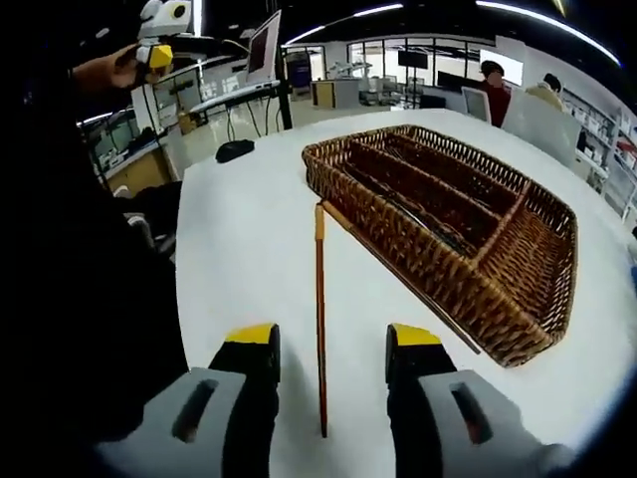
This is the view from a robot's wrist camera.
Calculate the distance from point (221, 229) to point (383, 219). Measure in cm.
19.5 centimetres
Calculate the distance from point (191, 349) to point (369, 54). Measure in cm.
656.7 centimetres
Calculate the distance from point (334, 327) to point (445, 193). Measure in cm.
17.2 centimetres
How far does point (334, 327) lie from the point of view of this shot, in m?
0.146 metres
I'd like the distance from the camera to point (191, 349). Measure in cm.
12.8 centimetres
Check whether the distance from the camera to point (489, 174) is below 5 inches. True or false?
False
